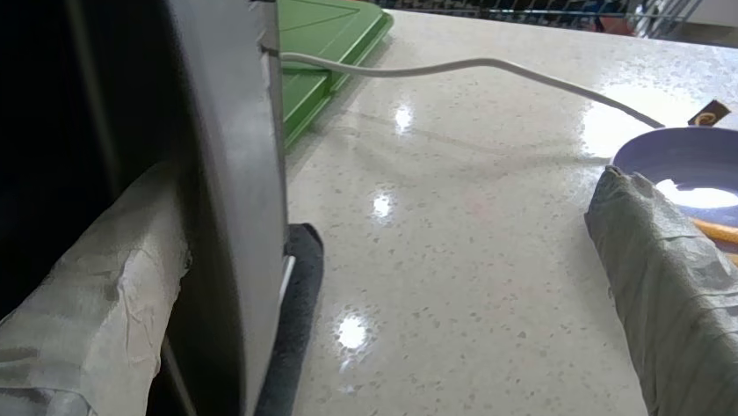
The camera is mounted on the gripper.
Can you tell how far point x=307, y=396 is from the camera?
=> 27.4 cm
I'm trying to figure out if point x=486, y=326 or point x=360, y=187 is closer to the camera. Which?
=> Point x=486, y=326
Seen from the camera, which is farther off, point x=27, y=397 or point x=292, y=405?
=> Point x=292, y=405
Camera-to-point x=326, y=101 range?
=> 46.8 cm
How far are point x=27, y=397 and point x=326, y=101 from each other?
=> 41.6 cm
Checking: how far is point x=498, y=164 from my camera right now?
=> 43.4 cm
